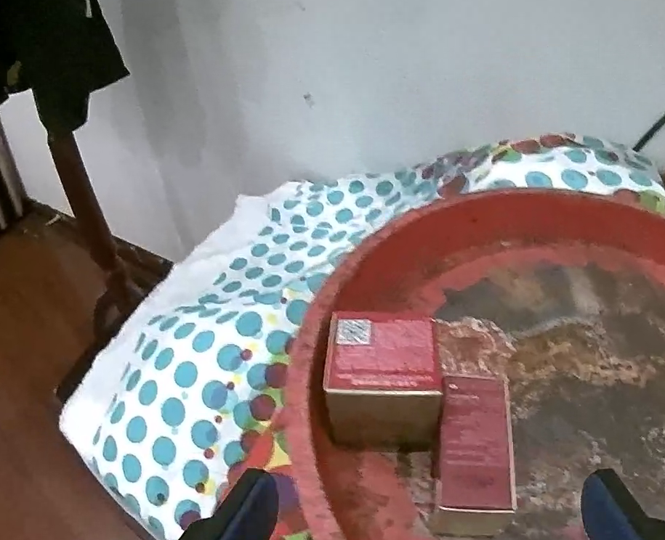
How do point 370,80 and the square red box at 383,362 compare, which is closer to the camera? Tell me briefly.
the square red box at 383,362
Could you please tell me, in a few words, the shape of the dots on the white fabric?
Round, like circles
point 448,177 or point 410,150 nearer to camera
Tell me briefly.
Point 448,177 is in front.
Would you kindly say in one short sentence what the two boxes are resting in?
The two boxes are resting in a worn red tray or basin with a raised rim.
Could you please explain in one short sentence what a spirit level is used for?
A spirit level is used to check whether a surface is perfectly horizontal or vertical.
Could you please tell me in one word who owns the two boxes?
Unknown
